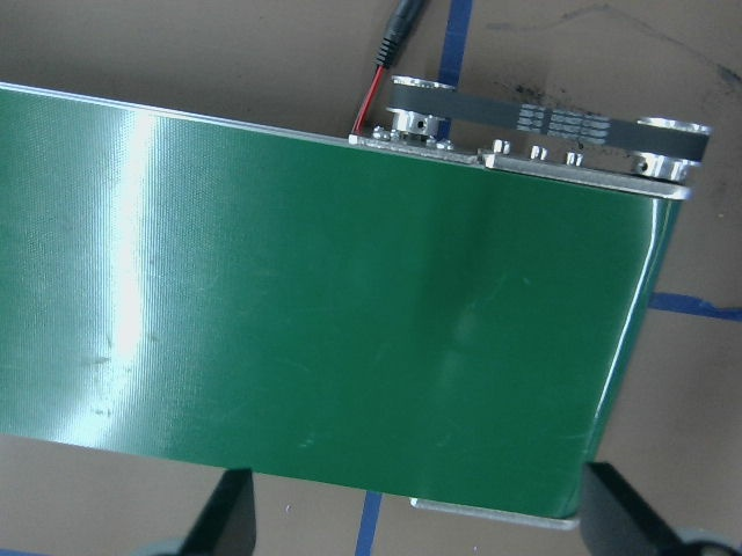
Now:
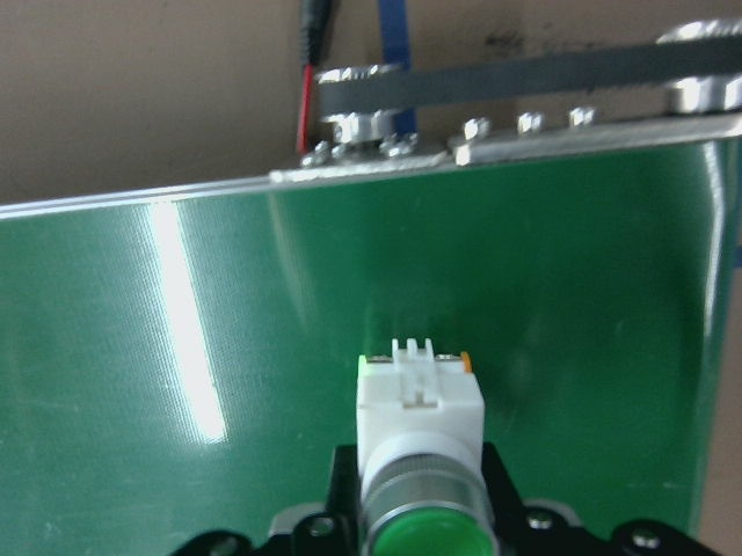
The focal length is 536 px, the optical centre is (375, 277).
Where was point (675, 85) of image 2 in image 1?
[641, 154]
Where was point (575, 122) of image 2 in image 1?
[569, 161]
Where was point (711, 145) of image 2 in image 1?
[656, 201]
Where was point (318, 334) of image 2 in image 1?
[348, 263]
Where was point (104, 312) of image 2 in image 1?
[191, 203]
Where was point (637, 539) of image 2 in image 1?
on the gripper
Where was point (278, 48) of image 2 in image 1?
[361, 46]
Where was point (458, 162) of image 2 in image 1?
[486, 165]
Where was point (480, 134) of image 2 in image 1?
[503, 151]
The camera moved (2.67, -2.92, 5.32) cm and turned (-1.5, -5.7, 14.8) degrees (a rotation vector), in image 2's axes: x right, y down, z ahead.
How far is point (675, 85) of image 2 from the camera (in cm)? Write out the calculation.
Same point in image 1: (641, 154)
Lens distortion: small
Without the rotation = (641, 154) rotated by (1.5, 5.7, -14.8) degrees = (667, 57)
Parallax in y = 57 - 85 = -28 px
Pixels from centre = 57 - 277 = -220 px
Depth = (focal length * move down - pixels from centre * move ahead) / parallax = (536 * (-2.92) - (-220) * 5.32) / (-28) = (-1565.12 - (-1170.4)) / (-28) = -394.72 / (-28) = 14.1 cm
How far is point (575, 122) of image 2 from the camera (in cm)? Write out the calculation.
Same point in image 1: (569, 161)
Lens distortion: small
Without the rotation = (569, 161) rotated by (1.5, 5.7, -14.8) degrees = (592, 86)
Parallax in y = 86 - 122 = -36 px
Pixels from centre = 86 - 277 = -191 px
Depth = (focal length * move down - pixels from centre * move ahead) / parallax = (536 * (-2.92) - (-191) * 5.32) / (-36) = (-1565.12 - (-1016.12)) / (-36) = -549 / (-36) = 15.2 cm
